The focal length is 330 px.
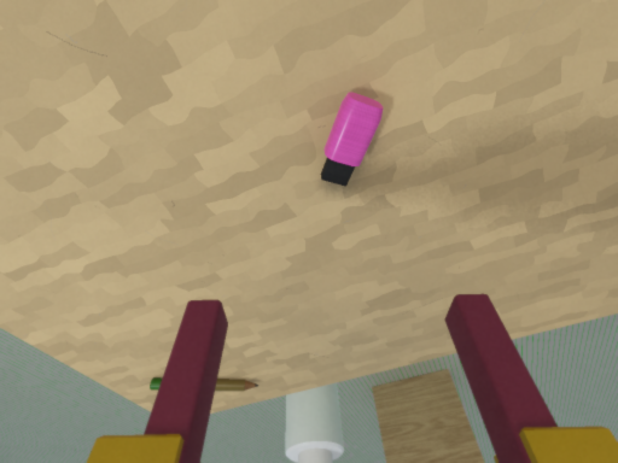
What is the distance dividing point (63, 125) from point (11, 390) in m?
2.157

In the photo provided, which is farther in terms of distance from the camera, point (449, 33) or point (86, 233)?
point (86, 233)

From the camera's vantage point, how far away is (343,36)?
17.0 cm

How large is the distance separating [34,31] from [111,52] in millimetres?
35

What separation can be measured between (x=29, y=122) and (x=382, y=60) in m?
0.204

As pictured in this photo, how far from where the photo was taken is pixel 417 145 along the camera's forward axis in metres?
0.210

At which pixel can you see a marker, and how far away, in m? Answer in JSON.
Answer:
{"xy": [221, 385], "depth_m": 0.375}

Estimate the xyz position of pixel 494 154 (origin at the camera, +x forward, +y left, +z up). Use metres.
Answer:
(0.217, -0.122, 0.051)

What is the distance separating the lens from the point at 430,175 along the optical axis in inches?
8.85

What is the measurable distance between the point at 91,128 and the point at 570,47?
274 mm

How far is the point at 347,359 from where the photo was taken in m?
0.371

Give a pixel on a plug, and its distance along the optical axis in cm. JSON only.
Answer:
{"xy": [350, 136], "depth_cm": 18.6}

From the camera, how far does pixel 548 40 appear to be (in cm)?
17.6

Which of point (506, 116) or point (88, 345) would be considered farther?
point (88, 345)

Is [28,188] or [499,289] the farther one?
[499,289]

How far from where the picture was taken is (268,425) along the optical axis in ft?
6.728

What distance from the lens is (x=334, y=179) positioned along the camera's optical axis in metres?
0.206

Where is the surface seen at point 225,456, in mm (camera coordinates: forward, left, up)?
(2361, 603, -1619)

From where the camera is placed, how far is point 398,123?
0.659 ft
